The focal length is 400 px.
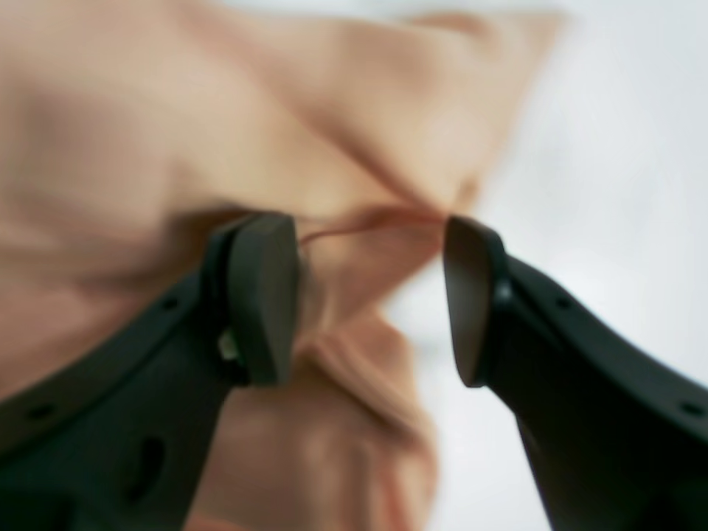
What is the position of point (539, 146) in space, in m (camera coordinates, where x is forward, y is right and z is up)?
(0.162, 0.075, 0.048)

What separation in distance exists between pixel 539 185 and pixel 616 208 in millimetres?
36

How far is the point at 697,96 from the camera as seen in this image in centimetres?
16.3

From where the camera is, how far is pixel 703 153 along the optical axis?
0.17 meters

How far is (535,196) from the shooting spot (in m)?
0.16

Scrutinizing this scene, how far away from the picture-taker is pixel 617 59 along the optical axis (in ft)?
0.52

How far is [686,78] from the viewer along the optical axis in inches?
6.37

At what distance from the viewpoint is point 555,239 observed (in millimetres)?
166

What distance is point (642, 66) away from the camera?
0.16 m

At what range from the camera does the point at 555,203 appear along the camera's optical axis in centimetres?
16.4

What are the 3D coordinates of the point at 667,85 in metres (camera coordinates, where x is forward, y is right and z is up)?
(0.162, 0.130, 0.074)

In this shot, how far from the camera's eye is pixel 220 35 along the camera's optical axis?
0.13 metres

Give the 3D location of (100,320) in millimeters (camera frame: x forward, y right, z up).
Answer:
(122, -75, -16)
